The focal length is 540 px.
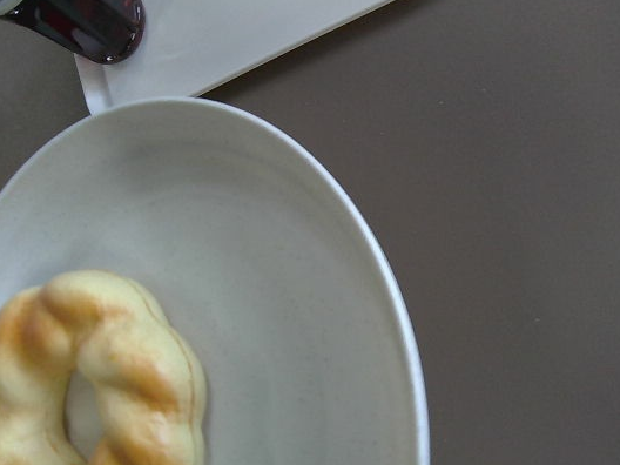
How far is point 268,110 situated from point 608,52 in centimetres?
21.6

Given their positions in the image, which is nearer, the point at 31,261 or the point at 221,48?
the point at 31,261

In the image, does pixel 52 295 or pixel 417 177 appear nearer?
pixel 52 295

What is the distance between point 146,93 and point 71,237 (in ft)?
0.766

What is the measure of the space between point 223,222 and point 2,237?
0.321 feet

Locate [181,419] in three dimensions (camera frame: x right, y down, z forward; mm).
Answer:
(-45, 66, 191)

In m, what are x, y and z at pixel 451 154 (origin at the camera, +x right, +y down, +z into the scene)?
(0.088, -0.049, 0.336)

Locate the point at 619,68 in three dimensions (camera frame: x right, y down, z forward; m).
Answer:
(0.175, -0.093, 0.302)

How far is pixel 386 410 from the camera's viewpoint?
162 mm

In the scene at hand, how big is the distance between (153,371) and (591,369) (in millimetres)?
245

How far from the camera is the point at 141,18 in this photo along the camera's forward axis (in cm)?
42.7

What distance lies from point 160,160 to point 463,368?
0.225 metres

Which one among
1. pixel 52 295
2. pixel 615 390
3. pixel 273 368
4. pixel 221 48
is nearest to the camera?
pixel 273 368

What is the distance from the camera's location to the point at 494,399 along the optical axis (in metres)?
0.321

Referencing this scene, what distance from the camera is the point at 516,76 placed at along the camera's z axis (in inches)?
12.73

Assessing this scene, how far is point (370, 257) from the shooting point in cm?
16.7

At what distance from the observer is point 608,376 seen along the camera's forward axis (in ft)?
0.979

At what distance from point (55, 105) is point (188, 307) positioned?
33.9 centimetres

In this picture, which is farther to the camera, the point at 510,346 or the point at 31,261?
the point at 510,346

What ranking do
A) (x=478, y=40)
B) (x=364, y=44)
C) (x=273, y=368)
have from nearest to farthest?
(x=273, y=368) < (x=478, y=40) < (x=364, y=44)

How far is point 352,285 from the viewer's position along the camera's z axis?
0.558 feet

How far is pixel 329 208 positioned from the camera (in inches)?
6.85

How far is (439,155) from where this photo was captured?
33.9cm
